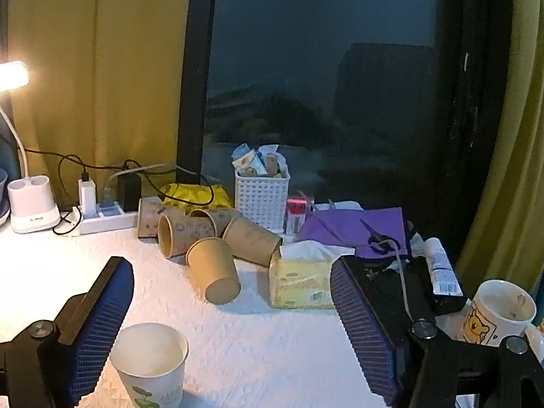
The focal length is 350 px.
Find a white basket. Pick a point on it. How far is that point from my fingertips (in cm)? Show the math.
Where the fingertips would meet: pixel (235, 263), depth ~ 12.9 cm
White basket: pixel (259, 194), depth ~ 63.9 cm
Ahead = object depth - fingertip depth = 63.9 - 12.9 = 51.0 cm
Right of the fingertips ~ 4.9 cm
Down from the fingertips ~ 1.3 cm
Distance = sqrt(ahead**2 + right**2 + down**2) = sqrt(51.0**2 + 4.9**2 + 1.3**2) = 51.3 cm
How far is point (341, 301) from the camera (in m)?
0.102
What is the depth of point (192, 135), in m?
0.713
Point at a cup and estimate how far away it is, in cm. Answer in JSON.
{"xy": [147, 356], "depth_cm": 30.0}
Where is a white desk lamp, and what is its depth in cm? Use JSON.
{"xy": [32, 204], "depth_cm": 59.3}
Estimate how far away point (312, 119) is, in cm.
86.8
